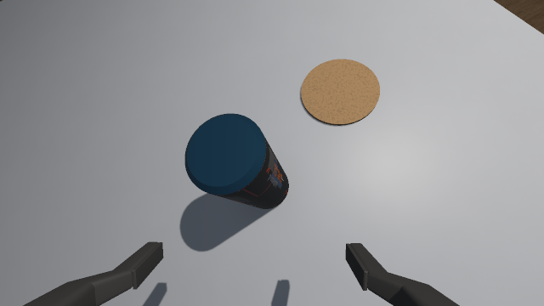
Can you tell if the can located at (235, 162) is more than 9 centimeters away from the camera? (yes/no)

Yes

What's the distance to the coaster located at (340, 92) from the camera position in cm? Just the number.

26.8

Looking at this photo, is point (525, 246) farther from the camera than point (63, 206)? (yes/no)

No

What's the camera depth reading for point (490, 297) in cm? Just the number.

18.4

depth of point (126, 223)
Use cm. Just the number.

27.0

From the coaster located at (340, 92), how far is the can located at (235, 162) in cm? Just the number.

20.0

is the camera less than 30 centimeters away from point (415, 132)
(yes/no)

Yes

